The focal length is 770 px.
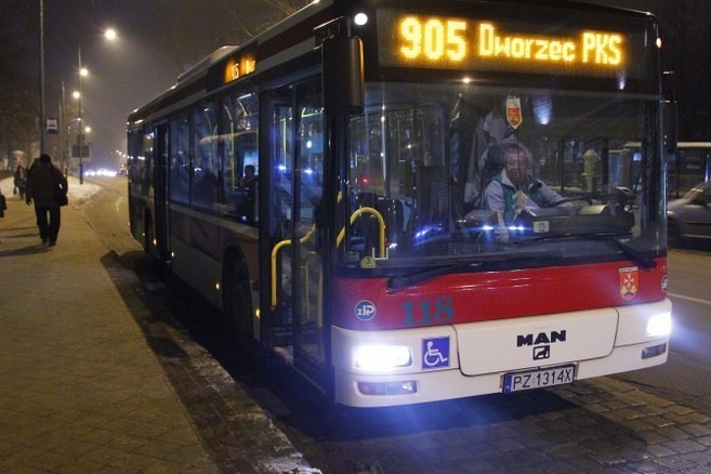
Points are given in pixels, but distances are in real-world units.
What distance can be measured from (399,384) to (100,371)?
10.9 ft

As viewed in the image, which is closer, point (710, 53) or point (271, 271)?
point (271, 271)

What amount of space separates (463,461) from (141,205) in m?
11.3

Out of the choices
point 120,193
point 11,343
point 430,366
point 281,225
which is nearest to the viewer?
point 430,366

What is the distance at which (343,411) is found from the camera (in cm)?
609

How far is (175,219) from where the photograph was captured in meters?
11.2

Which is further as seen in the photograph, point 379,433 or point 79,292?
point 79,292

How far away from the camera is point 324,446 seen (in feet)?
17.6

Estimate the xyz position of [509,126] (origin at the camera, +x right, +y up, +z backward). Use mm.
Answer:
(1035, 747, -5216)

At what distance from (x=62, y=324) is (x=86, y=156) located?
126ft

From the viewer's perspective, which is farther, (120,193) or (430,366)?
(120,193)

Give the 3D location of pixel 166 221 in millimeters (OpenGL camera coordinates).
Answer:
(-3024, 251, -12211)

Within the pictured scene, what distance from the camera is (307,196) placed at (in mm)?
5646

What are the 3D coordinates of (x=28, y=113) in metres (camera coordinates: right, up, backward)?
(-19.23, 7.29, -44.88)

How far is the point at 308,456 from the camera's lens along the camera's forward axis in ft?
17.0

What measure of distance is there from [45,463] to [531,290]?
3.35m

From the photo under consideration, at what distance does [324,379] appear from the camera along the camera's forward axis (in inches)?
210

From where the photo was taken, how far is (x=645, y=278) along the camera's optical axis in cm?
559

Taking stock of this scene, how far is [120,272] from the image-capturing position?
43.1 feet

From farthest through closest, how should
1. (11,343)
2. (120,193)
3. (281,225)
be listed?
(120,193) → (11,343) → (281,225)

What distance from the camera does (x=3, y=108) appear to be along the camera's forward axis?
42.0 meters

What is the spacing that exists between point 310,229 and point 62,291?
6511 millimetres

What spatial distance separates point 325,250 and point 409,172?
749mm
